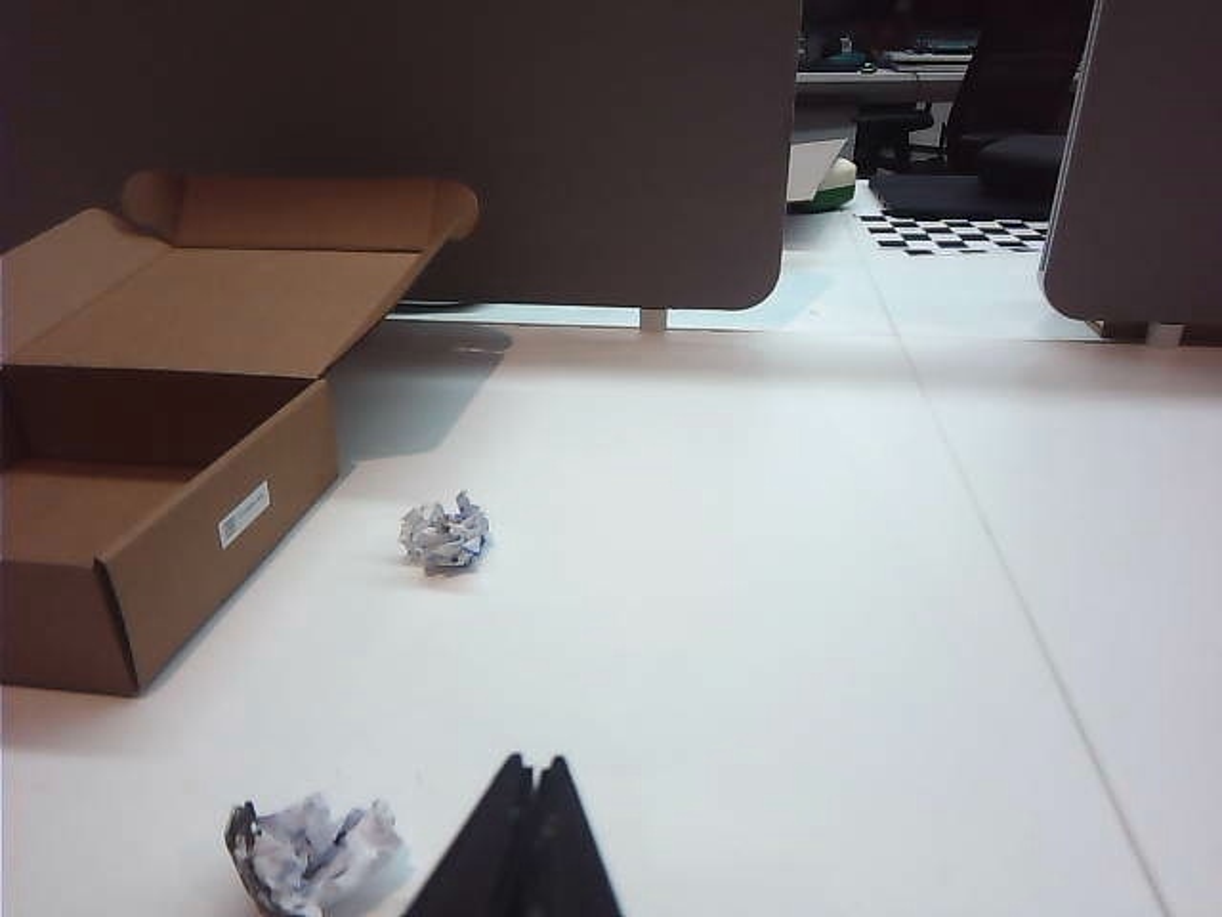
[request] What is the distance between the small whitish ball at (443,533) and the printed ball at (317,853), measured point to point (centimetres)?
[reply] 17.0 centimeters
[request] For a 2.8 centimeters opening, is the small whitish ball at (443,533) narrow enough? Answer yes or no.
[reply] no
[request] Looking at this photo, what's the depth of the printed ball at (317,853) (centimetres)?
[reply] 26.1 centimeters
